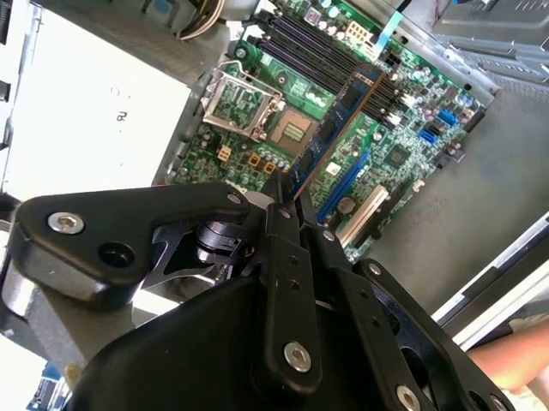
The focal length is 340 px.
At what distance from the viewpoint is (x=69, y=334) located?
0.061 metres

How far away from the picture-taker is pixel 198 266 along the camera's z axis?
0.107 metres

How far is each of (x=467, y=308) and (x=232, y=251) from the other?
22.6cm

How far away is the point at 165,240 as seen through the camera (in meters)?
0.090

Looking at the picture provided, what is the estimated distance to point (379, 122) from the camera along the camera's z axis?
33.9 centimetres

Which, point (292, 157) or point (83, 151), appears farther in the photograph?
point (292, 157)

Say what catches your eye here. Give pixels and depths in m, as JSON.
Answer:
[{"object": "ram", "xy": [343, 112], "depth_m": 0.132}]

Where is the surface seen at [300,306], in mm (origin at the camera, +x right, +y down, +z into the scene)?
(6, 23, 76)

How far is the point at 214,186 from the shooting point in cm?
11.1

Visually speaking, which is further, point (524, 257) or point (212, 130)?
point (212, 130)

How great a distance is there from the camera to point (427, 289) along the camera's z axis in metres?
0.316

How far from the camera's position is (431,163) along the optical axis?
36.5cm

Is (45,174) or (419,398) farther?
(45,174)

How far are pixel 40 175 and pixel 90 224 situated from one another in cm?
16.7

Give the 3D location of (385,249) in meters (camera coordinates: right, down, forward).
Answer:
(0.131, 0.052, 0.395)

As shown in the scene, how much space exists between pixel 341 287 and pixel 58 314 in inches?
2.54

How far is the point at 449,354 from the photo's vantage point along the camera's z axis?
89 millimetres

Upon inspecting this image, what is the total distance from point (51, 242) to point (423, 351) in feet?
0.313
